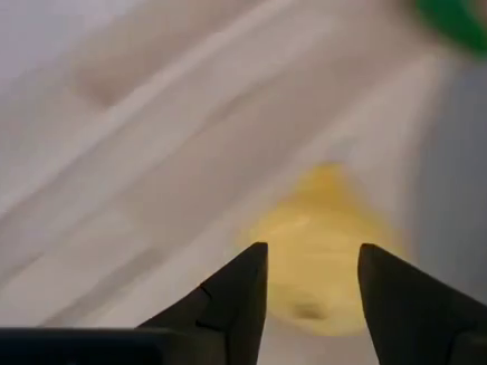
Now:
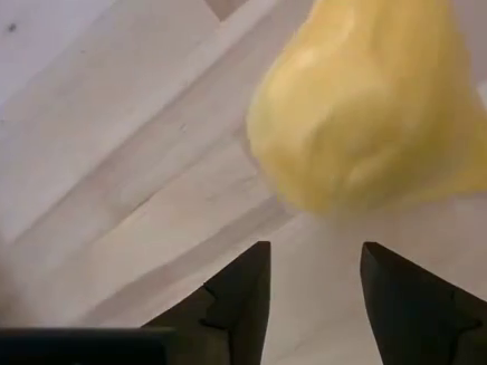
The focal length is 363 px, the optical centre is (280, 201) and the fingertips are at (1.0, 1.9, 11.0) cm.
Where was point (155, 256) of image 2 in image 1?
[41, 310]
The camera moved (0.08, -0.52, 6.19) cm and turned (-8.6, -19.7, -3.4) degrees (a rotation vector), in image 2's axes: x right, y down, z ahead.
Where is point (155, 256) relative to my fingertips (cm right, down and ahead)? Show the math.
In image 1: (41, 310)
Lens distortion: small, but the parallax is too slight for a reliable depth
Depth by eye ≈ 17.3 cm
Right of the camera = (x - centre x) * depth / focal length = (155 - 280) * 17.3 / 363 = -6.0 cm
Down from the camera = (y - centre y) * depth / focal length = (256 - 201) * 17.3 / 363 = 2.6 cm
Offset = (right, down, depth) - fingertips = (-6.0, 2.6, 17.3) - (1.0, 1.9, 11.0) = (-7.0, 0.7, 6.3) cm
Is that point where the fingertips would close? no
